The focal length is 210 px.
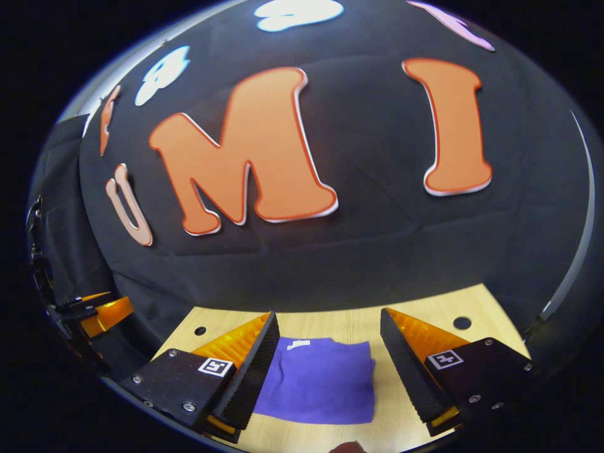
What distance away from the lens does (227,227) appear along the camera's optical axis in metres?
0.406

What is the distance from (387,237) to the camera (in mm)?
364

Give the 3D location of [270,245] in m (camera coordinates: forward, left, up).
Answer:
(0.417, 0.065, -0.045)

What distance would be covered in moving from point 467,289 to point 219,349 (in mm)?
682

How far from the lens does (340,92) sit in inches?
9.19

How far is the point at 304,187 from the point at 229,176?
0.135m

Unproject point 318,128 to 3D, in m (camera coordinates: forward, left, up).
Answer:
(0.270, -0.022, 0.166)

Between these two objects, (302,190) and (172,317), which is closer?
(302,190)

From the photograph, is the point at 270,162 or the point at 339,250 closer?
the point at 270,162

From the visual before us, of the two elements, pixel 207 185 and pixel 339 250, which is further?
pixel 339 250

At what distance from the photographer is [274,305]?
22.60 inches

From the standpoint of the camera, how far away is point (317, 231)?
37.8 centimetres

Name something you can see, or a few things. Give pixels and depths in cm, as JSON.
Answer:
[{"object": "small white tag", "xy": [297, 344], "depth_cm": 45.0}]

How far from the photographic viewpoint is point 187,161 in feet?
1.088

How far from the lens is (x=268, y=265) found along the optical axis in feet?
1.502

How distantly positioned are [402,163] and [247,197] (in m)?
0.273

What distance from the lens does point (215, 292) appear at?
1.908ft

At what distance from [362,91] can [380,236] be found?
0.965ft
